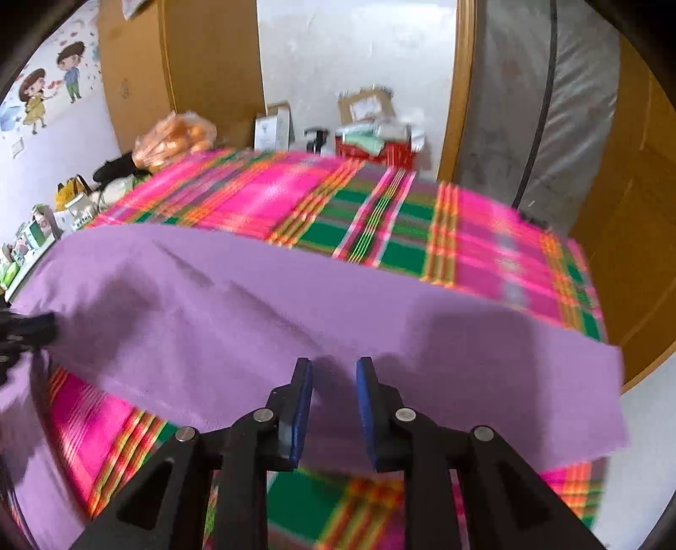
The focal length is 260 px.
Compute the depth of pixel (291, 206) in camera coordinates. Around 272 mm
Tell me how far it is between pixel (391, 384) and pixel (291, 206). Around 216 mm
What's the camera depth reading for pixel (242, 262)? Around 204 mm
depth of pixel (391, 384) Around 141 mm
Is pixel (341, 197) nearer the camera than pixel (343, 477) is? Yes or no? No
